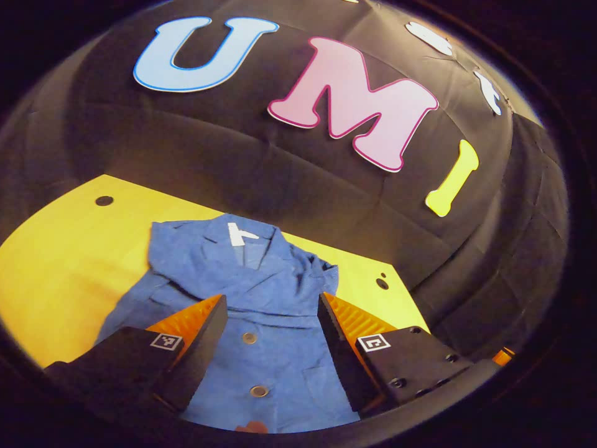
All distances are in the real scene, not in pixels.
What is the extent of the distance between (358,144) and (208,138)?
1.140 ft

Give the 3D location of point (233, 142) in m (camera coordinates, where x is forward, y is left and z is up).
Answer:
(0.409, 0.144, 0.216)

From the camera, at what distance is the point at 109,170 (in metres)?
0.423

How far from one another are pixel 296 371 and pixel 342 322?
0.728 feet

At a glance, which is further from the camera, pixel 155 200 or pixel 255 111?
pixel 155 200

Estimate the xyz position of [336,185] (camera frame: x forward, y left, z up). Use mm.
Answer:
(490, -97, 109)

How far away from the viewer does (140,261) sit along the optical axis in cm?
28.5

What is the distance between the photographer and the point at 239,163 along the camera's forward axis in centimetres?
45.1

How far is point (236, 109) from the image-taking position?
0.347 meters

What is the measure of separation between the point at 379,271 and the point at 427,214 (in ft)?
0.877

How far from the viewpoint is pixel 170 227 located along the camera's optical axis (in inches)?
14.40

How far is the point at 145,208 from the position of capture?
421 mm

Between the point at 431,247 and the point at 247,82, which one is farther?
the point at 431,247

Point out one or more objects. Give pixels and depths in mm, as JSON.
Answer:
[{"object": "sleeve", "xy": [273, 298], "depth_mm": 321}]

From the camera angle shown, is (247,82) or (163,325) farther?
(247,82)

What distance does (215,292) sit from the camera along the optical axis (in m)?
0.275

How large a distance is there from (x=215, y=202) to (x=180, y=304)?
14.69 inches

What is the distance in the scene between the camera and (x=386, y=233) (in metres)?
0.608
